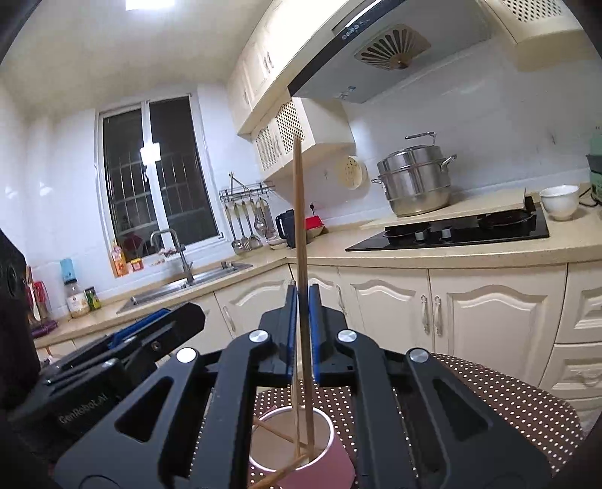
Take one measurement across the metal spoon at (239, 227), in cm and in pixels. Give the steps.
Actual span ≈ 34.3 cm
Opposite edges: (233, 206), (247, 250)
Span in the image = sqrt((247 - 233)^2 + (250 - 206)^2) = 46 px
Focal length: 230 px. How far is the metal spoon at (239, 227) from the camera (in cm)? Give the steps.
Distance from the camera = focal length * actual span / span in the image = 230 * 34.3 / 46 = 171.5 cm
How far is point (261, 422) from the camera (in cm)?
15.8
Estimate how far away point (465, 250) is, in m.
0.48
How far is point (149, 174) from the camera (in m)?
1.43
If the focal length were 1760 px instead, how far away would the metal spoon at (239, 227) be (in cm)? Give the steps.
Distance from the camera = focal length * actual span / span in the image = 1760 * 34.3 / 46 = 1312.3 cm
